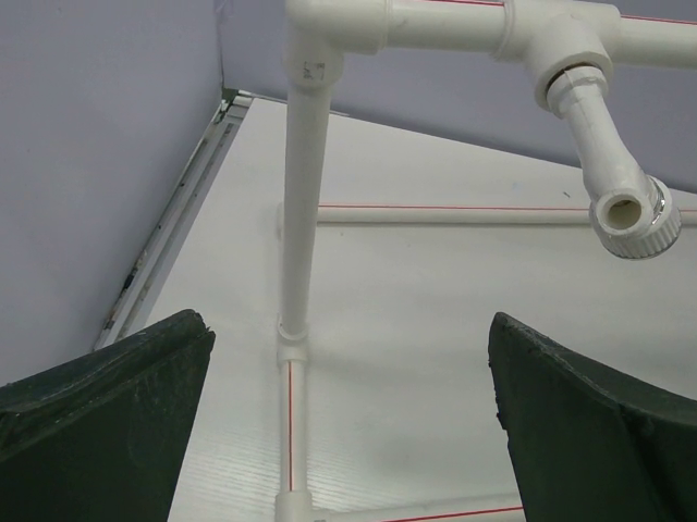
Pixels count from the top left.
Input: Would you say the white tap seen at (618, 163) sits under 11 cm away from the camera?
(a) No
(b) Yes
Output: (a) No
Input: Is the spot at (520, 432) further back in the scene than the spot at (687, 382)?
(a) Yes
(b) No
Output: (b) No
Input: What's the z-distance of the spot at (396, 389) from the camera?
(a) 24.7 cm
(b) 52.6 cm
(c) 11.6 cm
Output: (b) 52.6 cm
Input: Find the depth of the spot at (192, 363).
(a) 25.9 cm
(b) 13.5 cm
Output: (b) 13.5 cm
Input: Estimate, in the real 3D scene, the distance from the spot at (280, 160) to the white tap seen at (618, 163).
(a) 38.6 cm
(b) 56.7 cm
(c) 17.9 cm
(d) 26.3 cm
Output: (b) 56.7 cm
